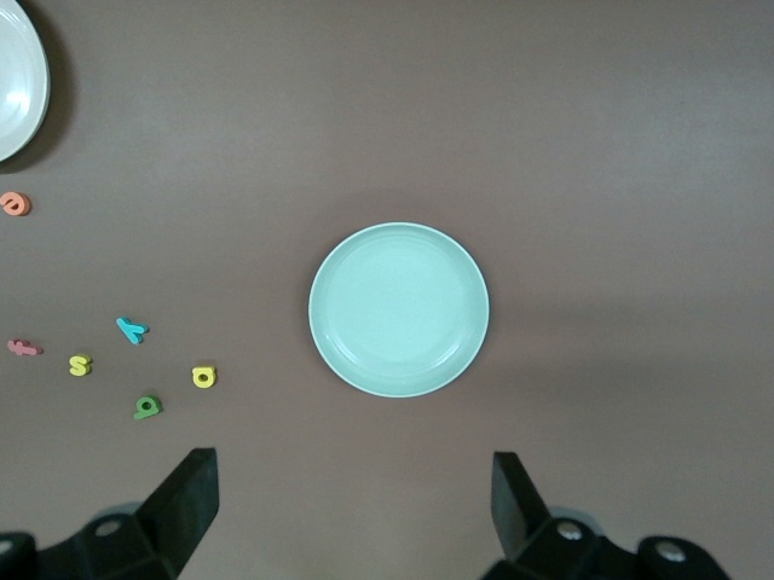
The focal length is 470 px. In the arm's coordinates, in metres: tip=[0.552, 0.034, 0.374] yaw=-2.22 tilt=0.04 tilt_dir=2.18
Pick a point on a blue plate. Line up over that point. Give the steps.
Blue plate: at (399, 301)
Where the gripper would land: (381, 293)
Error right in the picture: about 0.021 m
Error up in the picture: about -0.011 m
Picture right, in the arm's axes = (cos(yaw), sin(yaw)) = (cos(-2.22), sin(-2.22)) = (-0.605, -0.797)
Picture up, in the arm's axes = (-sin(yaw), cos(yaw)) = (0.797, -0.605)
Move = error right * picture right + error up * picture up = 0.021 * (-0.605, -0.797) + (-0.011) * (0.797, -0.605) = (-0.021, -0.010) m
Target = tip + move = (0.552, 0.034) + (-0.021, -0.010) = (0.531, 0.024) m
Length of the move = sqrt((-0.021)^2 + (-0.010)^2) = 0.023 m
Lined up before moving (within 0.02 m)? 0.023 >= 0.02, so no
